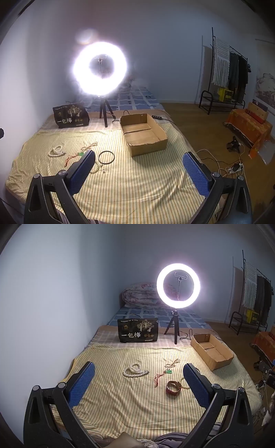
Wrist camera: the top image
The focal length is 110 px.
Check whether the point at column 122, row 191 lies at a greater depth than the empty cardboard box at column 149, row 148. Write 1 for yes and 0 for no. 0
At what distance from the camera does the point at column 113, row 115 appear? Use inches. ~27.7 inches
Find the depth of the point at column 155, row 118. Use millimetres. ~709 millimetres
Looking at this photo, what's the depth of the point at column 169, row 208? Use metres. ~0.225 metres
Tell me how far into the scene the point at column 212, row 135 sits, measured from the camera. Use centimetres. ~108.1 centimetres
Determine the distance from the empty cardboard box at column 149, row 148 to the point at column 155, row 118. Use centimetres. ~33.1 centimetres
